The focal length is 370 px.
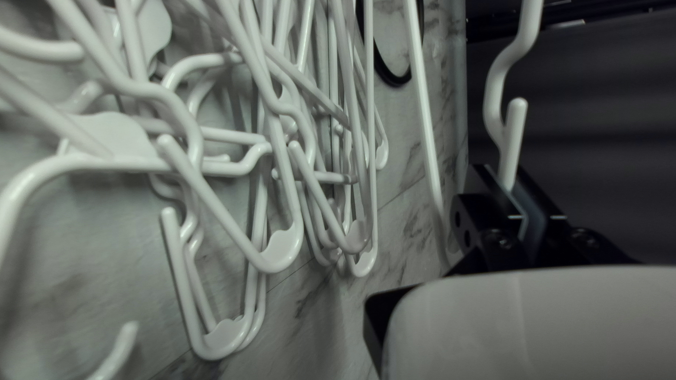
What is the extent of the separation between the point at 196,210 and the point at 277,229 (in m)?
0.067

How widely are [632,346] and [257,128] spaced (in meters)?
0.186

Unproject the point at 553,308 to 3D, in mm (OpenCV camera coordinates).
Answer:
(40, 21, 69)

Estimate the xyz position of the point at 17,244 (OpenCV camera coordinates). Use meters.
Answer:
(-0.101, 0.016, 0.117)

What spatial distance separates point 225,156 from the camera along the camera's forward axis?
0.603 feet

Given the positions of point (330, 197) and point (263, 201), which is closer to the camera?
point (263, 201)

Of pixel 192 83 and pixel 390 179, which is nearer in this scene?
pixel 192 83

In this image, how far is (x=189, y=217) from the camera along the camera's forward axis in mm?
173

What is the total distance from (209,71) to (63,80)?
6.1cm

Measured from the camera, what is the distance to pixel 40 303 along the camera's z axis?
0.406 feet

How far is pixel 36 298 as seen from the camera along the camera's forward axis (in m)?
0.123

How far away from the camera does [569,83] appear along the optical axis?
68.5 centimetres

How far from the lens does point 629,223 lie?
2.339ft

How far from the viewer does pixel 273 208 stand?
0.229 metres

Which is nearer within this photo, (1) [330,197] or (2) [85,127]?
(2) [85,127]

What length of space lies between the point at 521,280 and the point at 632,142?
0.777 m

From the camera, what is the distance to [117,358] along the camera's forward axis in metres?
0.141

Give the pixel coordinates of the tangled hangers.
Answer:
(281,248)
